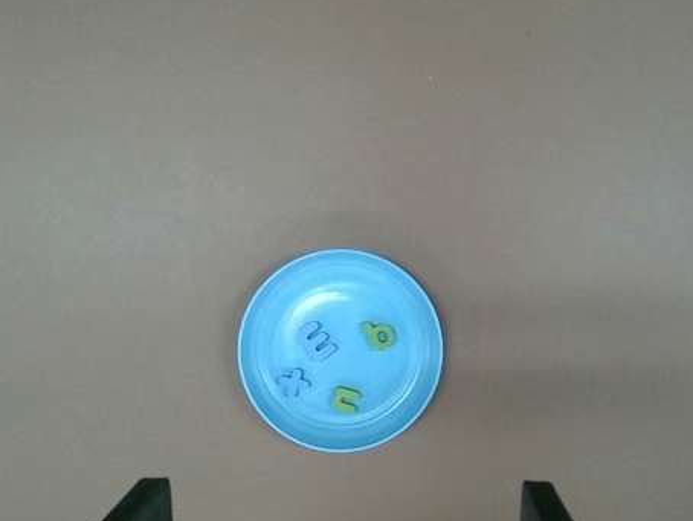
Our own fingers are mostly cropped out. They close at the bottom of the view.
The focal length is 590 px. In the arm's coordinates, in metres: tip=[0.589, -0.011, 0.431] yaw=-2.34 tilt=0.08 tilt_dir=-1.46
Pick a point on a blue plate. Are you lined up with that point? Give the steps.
Blue plate: pixel (339, 330)
Going straight down, the gripper lands at: (351, 342)
Gap right in the image: about -0.012 m
Gap up in the image: about 0.012 m
Image right, in the arm's axes = (cos(yaw), sin(yaw)) = (cos(-2.34), sin(-2.34)) = (-0.696, -0.718)
Image up, in the arm's axes = (-sin(yaw), cos(yaw)) = (0.718, -0.696)
Move = gap right * image right + gap up * image up = -0.012 * (-0.696, -0.718) + 0.012 * (0.718, -0.696) = (0.017, 0.000) m
Target = tip + move = (0.589, -0.011) + (0.017, 0.000) = (0.606, -0.011) m
Length of the move = sqrt(0.017^2 + 0.000^2) = 0.017 m
Lined up (within 0.02 m)? 0.017 < 0.02, so yes
